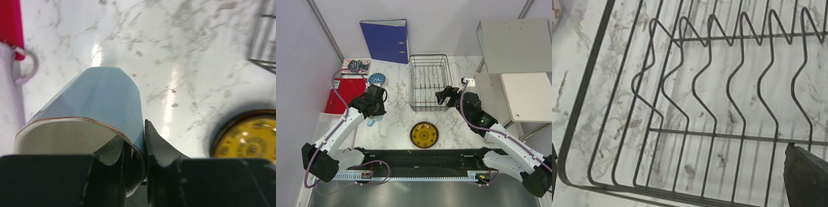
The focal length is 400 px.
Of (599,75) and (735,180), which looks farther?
(599,75)

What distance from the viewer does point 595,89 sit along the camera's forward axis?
0.51 meters

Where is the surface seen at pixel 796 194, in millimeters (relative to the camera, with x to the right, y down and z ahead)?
(36, 31, 137)

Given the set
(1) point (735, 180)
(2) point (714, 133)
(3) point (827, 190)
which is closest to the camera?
(3) point (827, 190)

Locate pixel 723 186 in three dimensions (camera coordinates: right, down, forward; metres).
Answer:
(0.032, 0.079, 0.388)

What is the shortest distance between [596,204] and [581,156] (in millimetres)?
65

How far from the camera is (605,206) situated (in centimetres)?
43.2

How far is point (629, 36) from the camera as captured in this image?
1.693ft

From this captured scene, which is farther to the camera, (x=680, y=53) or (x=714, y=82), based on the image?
(x=680, y=53)

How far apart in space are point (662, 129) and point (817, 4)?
211 mm

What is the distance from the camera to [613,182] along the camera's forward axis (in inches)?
17.25

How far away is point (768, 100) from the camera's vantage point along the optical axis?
405mm

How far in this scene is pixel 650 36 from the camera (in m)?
0.46

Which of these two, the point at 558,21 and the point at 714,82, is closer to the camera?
the point at 714,82

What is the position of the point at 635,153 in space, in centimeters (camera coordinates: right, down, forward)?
(-6.1, 5.5, 44.4)

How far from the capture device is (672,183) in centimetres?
41.1

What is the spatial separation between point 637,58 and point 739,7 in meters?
0.14

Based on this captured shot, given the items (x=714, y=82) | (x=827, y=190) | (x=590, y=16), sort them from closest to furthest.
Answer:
(x=827, y=190)
(x=714, y=82)
(x=590, y=16)

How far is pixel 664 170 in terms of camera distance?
1.379ft

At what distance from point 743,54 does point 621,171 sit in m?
0.18

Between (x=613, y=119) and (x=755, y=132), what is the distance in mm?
175

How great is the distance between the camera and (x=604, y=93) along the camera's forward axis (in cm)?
49.8

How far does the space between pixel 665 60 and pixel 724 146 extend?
12.6 centimetres
